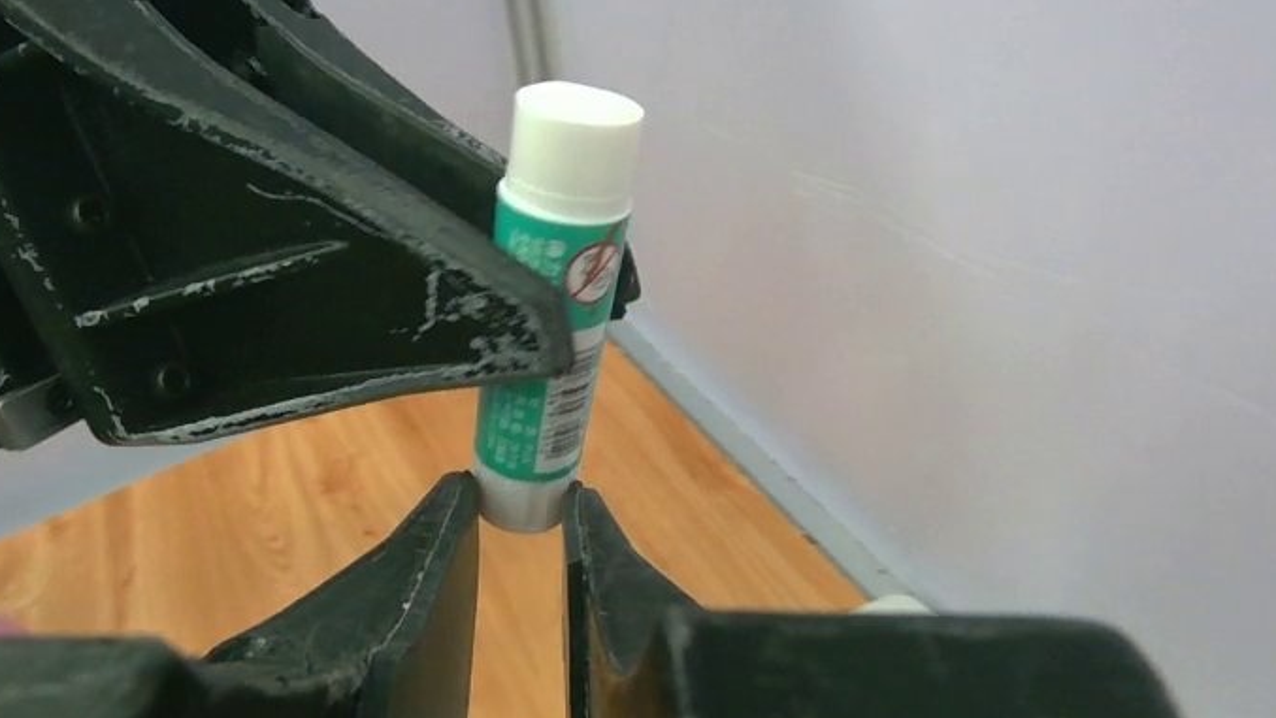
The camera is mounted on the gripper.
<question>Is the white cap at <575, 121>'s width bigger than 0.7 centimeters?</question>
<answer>Yes.</answer>
